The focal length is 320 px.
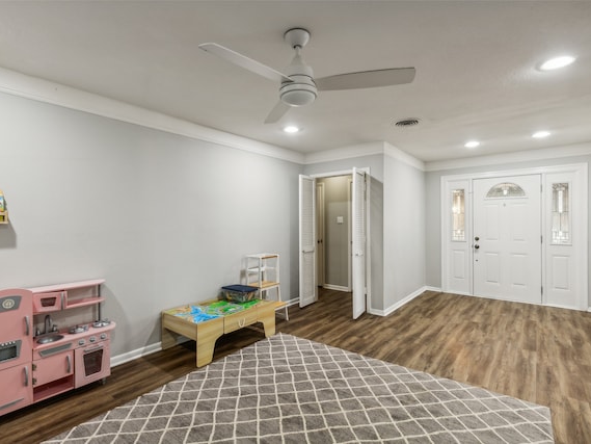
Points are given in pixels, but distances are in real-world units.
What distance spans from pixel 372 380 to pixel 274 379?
84 cm

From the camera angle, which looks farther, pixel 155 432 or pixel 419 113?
pixel 419 113

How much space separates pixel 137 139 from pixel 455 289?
5788 millimetres

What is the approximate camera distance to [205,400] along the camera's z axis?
7.82 feet

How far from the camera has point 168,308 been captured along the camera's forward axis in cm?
336

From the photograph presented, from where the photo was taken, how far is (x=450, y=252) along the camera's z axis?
6045mm

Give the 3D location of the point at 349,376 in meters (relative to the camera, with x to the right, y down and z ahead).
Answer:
(0.47, 1.36, 2.80)

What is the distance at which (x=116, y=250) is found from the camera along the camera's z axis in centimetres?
291

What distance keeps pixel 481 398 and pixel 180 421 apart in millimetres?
2252

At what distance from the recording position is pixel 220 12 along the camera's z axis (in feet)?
5.58

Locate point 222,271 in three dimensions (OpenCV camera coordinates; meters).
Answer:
(-0.93, 0.63, 3.98)

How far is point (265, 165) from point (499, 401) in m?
3.65

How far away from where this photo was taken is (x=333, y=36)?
1.94 m

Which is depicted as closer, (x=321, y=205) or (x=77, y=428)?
(x=77, y=428)

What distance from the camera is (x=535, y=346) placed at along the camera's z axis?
11.7 ft

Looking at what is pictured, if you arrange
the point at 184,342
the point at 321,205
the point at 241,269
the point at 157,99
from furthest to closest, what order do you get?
the point at 321,205
the point at 241,269
the point at 184,342
the point at 157,99

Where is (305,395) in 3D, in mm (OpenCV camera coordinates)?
(78, 1371, 2504)

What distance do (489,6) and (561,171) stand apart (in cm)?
451

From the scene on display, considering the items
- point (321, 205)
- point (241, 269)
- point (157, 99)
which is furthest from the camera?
point (321, 205)

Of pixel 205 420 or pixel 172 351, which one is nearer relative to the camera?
pixel 205 420

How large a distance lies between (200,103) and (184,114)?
16.1 inches

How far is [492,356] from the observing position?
3.32m

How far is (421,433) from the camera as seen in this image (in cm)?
209
